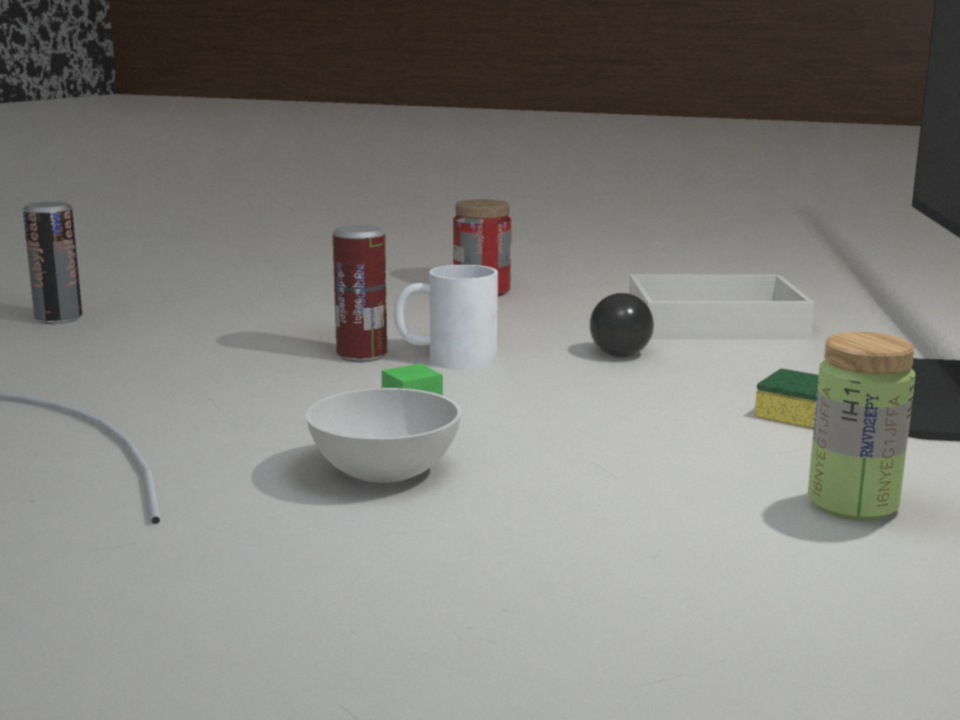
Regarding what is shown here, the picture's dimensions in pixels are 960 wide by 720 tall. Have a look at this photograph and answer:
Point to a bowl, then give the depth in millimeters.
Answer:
[384,422], 936 millimeters

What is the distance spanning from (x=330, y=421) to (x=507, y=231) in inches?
22.97

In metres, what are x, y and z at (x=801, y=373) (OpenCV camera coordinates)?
(0.291, 0.012, 1.039)

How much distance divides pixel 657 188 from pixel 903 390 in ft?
5.432

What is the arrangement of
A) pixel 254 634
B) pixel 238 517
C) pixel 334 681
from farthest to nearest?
pixel 238 517
pixel 254 634
pixel 334 681

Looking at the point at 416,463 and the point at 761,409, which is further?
the point at 761,409

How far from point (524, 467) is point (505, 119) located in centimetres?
323.0

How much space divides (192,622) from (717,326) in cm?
75.6

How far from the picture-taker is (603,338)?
1.173 m

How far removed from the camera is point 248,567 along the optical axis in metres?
0.737

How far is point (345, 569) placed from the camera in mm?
735

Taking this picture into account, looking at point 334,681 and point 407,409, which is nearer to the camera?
point 334,681

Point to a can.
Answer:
(52, 262)

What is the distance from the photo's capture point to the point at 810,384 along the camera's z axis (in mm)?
1008

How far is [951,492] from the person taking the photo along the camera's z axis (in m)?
0.860

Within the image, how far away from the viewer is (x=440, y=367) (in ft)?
3.808

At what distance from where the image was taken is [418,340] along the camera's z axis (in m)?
1.170

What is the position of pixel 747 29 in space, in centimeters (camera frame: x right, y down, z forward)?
(92.5, -114.3, 397.6)

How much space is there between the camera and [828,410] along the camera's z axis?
799 millimetres
